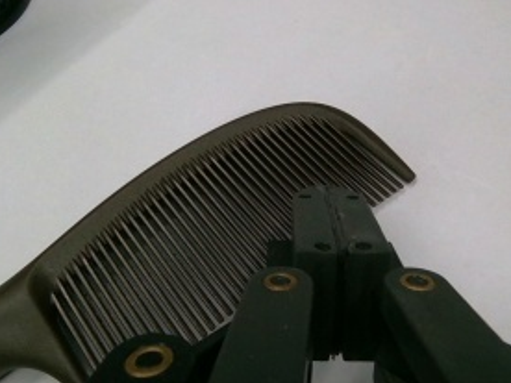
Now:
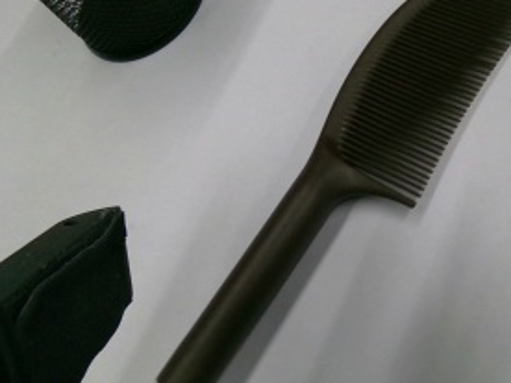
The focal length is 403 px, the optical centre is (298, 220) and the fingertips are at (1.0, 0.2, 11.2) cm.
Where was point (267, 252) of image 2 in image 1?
out of view
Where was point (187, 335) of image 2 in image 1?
out of view
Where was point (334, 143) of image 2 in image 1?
[44, 284]
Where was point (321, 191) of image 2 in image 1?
out of view
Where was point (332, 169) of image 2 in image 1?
[20, 319]
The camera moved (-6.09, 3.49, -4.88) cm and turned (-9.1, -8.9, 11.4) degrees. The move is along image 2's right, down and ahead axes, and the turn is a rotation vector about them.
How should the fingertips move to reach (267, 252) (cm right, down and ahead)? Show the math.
Match in image 1: out of view, so can't triangulate
Depth: about 15.1 cm
Right of the camera = (x - centre x) * depth / focal length = (267 - 298) * 15.1 / 403 = -1.2 cm
Down from the camera = (y - centre y) * depth / focal length = (252 - 220) * 15.1 / 403 = 1.2 cm
From the fingertips = (right, down, depth) - fingertips = (-1.2, 1.2, 15.1) - (1.0, 0.2, 11.2) = (-2.2, 1.0, 3.9) cm
Would the fingertips close on that exact spot? no
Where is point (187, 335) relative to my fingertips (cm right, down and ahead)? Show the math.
Match in image 1: out of view, so can't triangulate
Depth: about 15.0 cm
Right of the camera = (x - centre x) * depth / focal length = (187 - 298) * 15.0 / 403 = -4.1 cm
Down from the camera = (y - centre y) * depth / focal length = (335 - 220) * 15.0 / 403 = 4.3 cm
From the fingertips = (right, down, depth) - fingertips = (-4.1, 4.3, 15.0) - (1.0, 0.2, 11.2) = (-5.1, 4.1, 3.8) cm
Would the fingertips close on that exact spot? no
